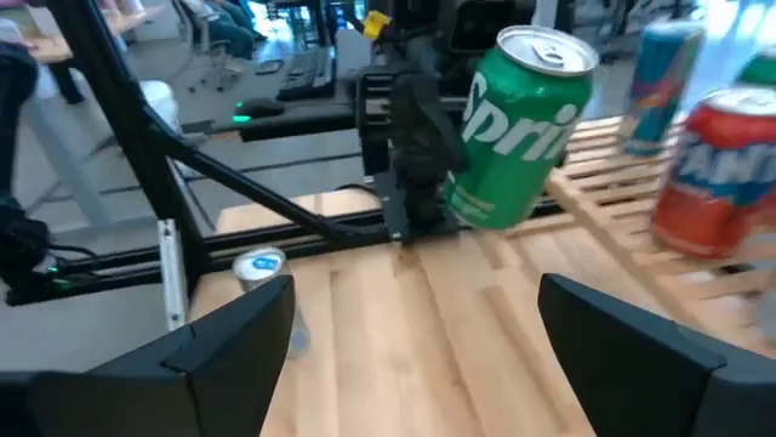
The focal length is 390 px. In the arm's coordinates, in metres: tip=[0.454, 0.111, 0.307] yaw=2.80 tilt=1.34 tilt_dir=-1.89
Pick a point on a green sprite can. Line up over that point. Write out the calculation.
Green sprite can: pixel (521, 128)
Spot straight below the gripper: below the picture
Error right in the picture ≈ 0.065 m
Error up in the picture ≈ 0.130 m
Picture right, in the arm's axes = (cos(yaw), sin(yaw)) = (cos(2.80), sin(2.80)) = (-0.942, 0.335)
Picture up, in the arm's axes = (-sin(yaw), cos(yaw)) = (-0.335, -0.942)
Move = error right × picture right + error up × picture up = 0.065 × (-0.942, 0.335) + 0.130 × (-0.335, -0.942) = (-0.105, -0.101) m
Goal = tip + move = (0.454, 0.111) + (-0.105, -0.101) = (0.349, 0.010) m
Length of the move = √((-0.105)² + (-0.101)²) = 0.146 m
Already lined up (within 0.02 m)? 0.146 ≥ 0.02, so no
